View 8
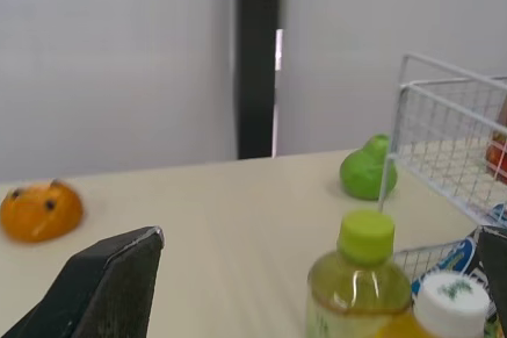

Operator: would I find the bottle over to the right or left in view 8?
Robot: right
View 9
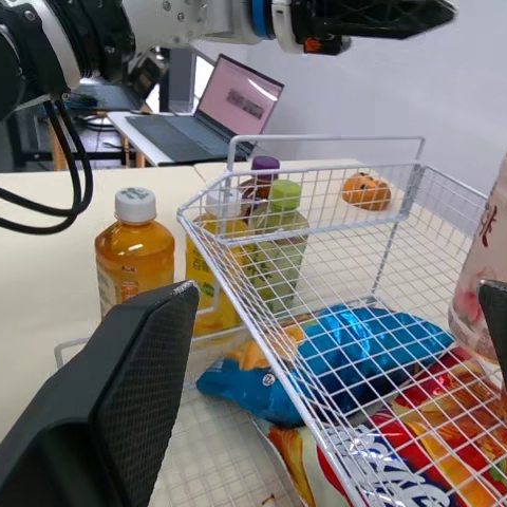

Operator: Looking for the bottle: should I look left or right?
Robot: left
